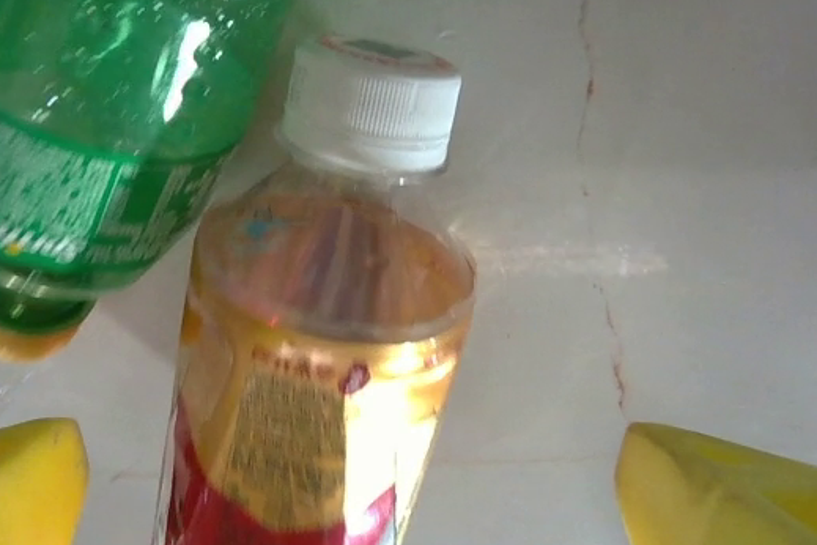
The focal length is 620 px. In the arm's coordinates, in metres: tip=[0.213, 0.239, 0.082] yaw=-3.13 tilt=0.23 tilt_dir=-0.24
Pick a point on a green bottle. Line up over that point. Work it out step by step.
Green bottle: pixel (114, 60)
Going straight down, the gripper lands at: (370, 398)
Error right in the picture ~ -0.040 m
Error up in the picture ~ 0.054 m
Picture right, in the arm's axes = (cos(yaw), sin(yaw)) = (cos(-3.13), sin(-3.13)) = (-1.000, -0.012)
Picture up, in the arm's axes = (-sin(yaw), cos(yaw)) = (0.012, -1.000)
Move = error right * picture right + error up * picture up = -0.040 * (-1.000, -0.012) + 0.054 * (0.012, -1.000) = (0.041, -0.054) m
Goal = tip + move = (0.213, 0.239) + (0.041, -0.054) = (0.254, 0.185) m
Length of the move = sqrt(0.041**2 + (-0.054)**2) = 0.068 m
Lined up before the move (within 0.02 m)? 0.068 >= 0.02, so no
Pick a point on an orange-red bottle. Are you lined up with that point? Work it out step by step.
Orange-red bottle: pixel (318, 422)
Going straight down, the gripper lands at: (370, 398)
Error right in the picture ~ -0.009 m
Error up in the picture ~ -0.006 m
Picture right, in the arm's axes = (cos(yaw), sin(yaw)) = (cos(-3.13), sin(-3.13)) = (-1.000, -0.012)
Picture up, in the arm's axes = (-sin(yaw), cos(yaw)) = (0.012, -1.000)
Move = error right * picture right + error up * picture up = -0.009 * (-1.000, -0.012) + (-0.006) * (0.012, -1.000) = (0.009, 0.006) m
Goal = tip + move = (0.213, 0.239) + (0.009, 0.006) = (0.222, 0.245) m
Length of the move = sqrt(0.009**2 + 0.006**2) = 0.011 m
Lined up (within 0.02 m)? 0.011 < 0.02, so yes
